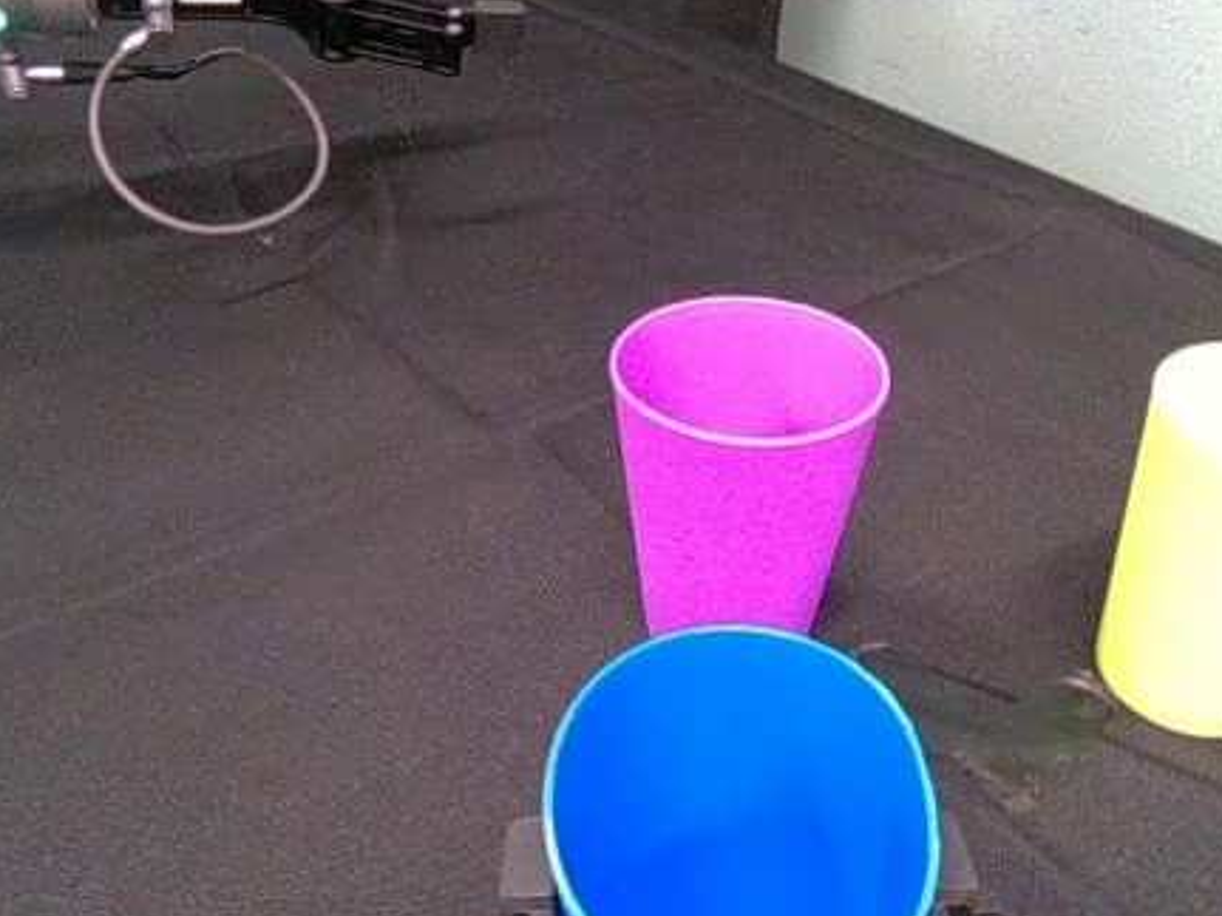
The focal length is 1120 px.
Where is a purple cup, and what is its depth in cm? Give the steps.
Location: (749, 486)
Opposite edges: (621, 466), (865, 461)
Size in pixels = sqrt((865 - 621)^2 + (466 - 461)^2) = 244 px
Actual size: about 5.5 cm
Distance = focal length * actual size / size in pixels = 1120 * 5.5 / 244 = 25.2 cm
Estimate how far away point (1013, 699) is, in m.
0.286
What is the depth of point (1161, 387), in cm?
24.9
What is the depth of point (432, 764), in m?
0.266
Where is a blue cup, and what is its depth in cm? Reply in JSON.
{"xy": [738, 855], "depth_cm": 19.3}
